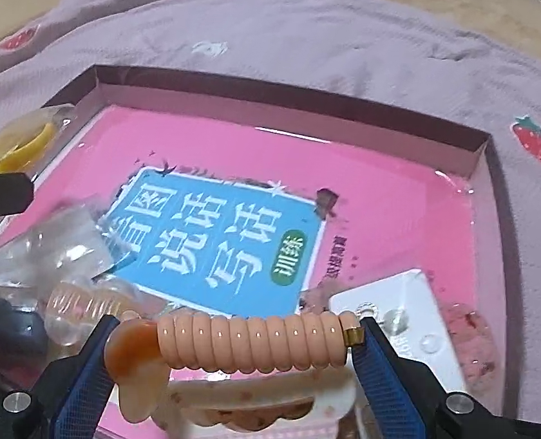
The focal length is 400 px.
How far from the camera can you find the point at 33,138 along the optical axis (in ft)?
0.538

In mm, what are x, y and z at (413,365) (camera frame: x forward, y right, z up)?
(88, 35, -35)

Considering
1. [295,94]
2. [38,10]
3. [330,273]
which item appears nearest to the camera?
[330,273]

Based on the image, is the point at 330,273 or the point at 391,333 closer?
the point at 391,333

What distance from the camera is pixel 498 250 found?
186 mm

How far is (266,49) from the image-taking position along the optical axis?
1.137 ft

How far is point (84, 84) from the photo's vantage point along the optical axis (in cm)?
27.2

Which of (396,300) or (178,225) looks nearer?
(396,300)

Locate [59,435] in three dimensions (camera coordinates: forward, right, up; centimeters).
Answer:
(6.0, -4.0, -4.2)

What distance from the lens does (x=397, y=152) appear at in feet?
0.844

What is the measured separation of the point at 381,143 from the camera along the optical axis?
258 mm

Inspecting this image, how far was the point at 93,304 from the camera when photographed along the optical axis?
0.150 m

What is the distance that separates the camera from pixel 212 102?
10.83 inches

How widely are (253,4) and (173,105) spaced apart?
23.0cm

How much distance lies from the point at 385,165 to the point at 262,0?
301 mm

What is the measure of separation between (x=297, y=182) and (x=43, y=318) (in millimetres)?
163

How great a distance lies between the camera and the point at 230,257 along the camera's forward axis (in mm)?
202

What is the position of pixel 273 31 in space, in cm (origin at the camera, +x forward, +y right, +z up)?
(37.5, 0.6, 19.4)

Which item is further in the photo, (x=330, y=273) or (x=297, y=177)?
(x=297, y=177)

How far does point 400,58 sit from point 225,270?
0.941 feet

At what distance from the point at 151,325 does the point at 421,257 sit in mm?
157

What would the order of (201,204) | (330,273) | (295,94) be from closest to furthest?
(330,273) → (201,204) → (295,94)

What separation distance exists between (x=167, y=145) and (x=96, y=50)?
0.174 meters
